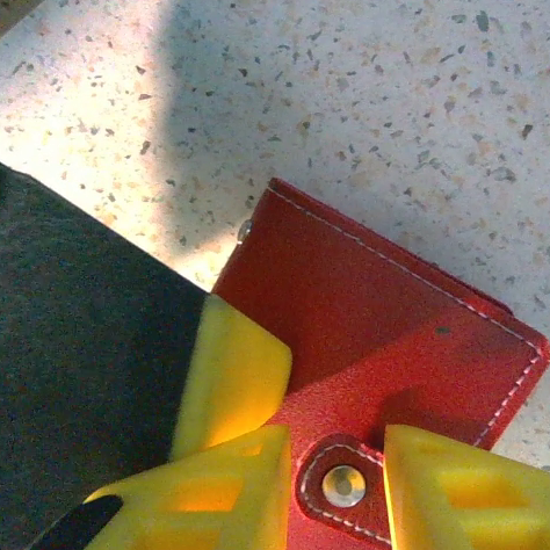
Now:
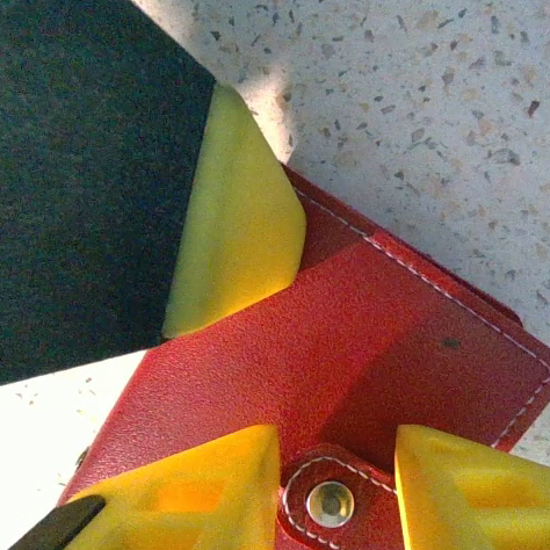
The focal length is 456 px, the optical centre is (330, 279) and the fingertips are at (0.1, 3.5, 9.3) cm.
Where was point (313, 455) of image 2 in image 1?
[326, 443]
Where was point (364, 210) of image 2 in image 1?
[376, 225]
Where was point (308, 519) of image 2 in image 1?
[323, 500]
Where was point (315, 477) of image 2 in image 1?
[328, 462]
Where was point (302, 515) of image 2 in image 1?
[318, 498]
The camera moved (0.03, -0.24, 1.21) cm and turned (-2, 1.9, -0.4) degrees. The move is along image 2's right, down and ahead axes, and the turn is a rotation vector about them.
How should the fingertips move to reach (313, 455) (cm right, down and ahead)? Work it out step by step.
Same point in image 1: (326, 443)
Lens distortion: small
Corrected for the turn = (326, 443) rotated by (2, -1.9, 0.4) degrees = (310, 425)
Shift in y = 425 − 455 = -30 px
Pixels from centre = 425 − 279 = 146 px
Depth = (focal length × move down − pixels from centre × move ahead) / shift = (456 × (-0.24) − 146 × 1.21) / (-30) = (-109.44 − 176.66) / (-30) = -286.1 / (-30) = 9.5 cm
Right of the camera = (x − centre x) × depth / focal length = (313 − 330) × 9.5 / 456 = -0.4 cm
Down from the camera = (y − centre y) × depth / focal length = (455 − 279) × 9.5 / 456 = 3.7 cm
Offset = (right, down, depth) − fingertips = (-0.4, 3.7, 9.5) − (0.1, 3.5, 9.3) = (-0.5, 0.2, 0.2) cm
Is that point where the fingertips would close? yes
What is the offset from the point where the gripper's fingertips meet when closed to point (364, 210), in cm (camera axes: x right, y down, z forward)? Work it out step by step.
Same point in image 1: (376, 225)
Lens distortion: small
Corrected for the turn = (376, 225) rotated by (2, -1.9, 0.4) degrees = (361, 209)
Shift in x = 361 − 364 = -3 px, too small to triangulate
Estimated depth ≈ 10.9 cm
Right of the camera = (x − centre x) × depth / focal length = (364 − 330) × 10.9 / 456 = 0.8 cm
Down from the camera = (y − centre y) × depth / focal length = (210 − 279) × 10.9 / 456 = -1.6 cm
Offset = (right, down, depth) − fingertips = (0.8, -1.6, 10.9) − (0.1, 3.5, 9.3) = (0.7, -5.1, 1.6) cm
Is that point where the fingertips would close? no
